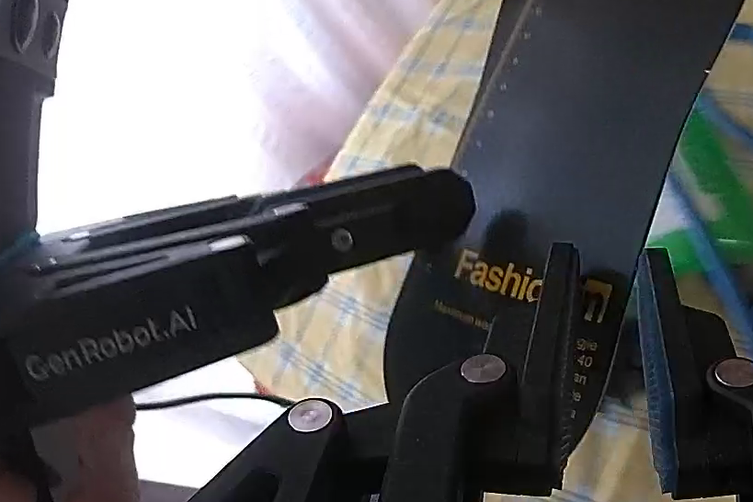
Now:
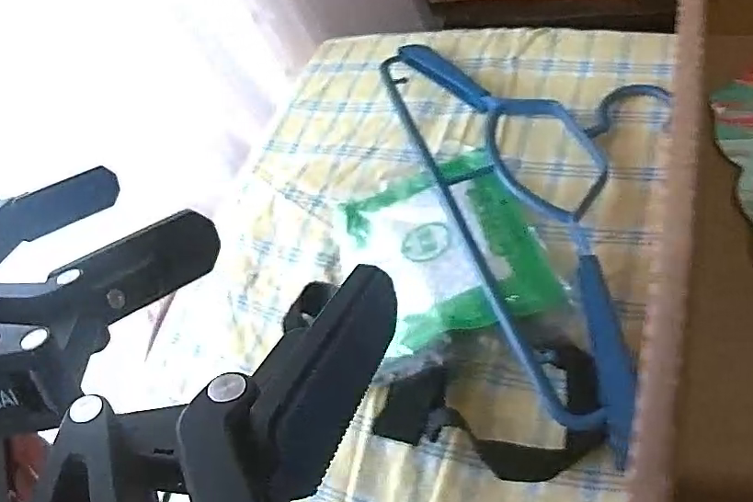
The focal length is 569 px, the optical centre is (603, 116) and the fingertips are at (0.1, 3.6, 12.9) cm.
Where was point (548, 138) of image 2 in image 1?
[746, 66]
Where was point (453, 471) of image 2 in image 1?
[641, 441]
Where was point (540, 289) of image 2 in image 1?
[752, 232]
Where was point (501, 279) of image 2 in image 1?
[712, 220]
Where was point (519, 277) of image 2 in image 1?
[731, 218]
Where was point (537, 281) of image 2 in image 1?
[749, 224]
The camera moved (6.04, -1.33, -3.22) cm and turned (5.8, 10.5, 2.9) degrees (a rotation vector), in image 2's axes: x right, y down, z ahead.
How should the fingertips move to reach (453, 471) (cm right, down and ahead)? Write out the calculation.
In image 1: (641, 441)
Lens distortion: too large to triangulate
Estimated depth ≈ 24.0 cm
Right of the camera ≈ -7.6 cm
Down from the camera ≈ 18.0 cm
Offset = (right, down, depth) − fingertips = (-7.6, 18.0, 24.0) − (0.1, 3.6, 12.9) = (-7.7, 14.4, 11.1) cm
Between the fingers? no
